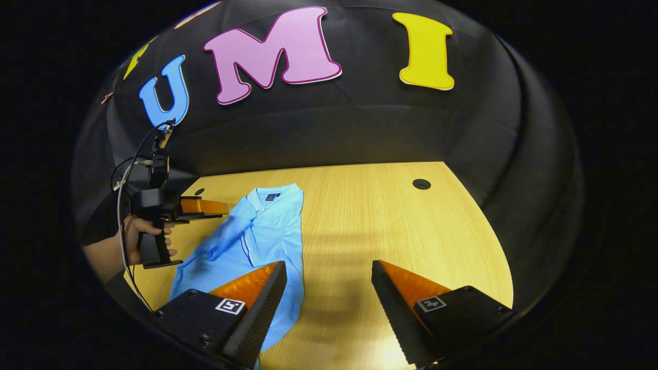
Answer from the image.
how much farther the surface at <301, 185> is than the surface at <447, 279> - 33.4 cm
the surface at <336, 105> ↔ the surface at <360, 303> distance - 50.0 cm
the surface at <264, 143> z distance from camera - 54.0 cm
